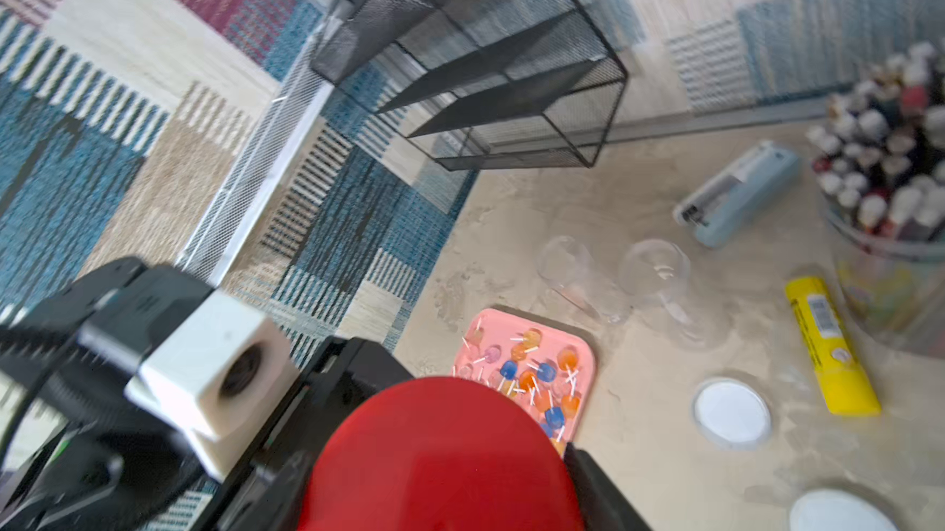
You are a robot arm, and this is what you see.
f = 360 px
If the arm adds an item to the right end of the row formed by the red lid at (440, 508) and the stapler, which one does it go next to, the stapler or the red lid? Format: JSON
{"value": "the stapler"}
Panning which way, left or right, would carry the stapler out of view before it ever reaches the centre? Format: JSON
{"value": "left"}
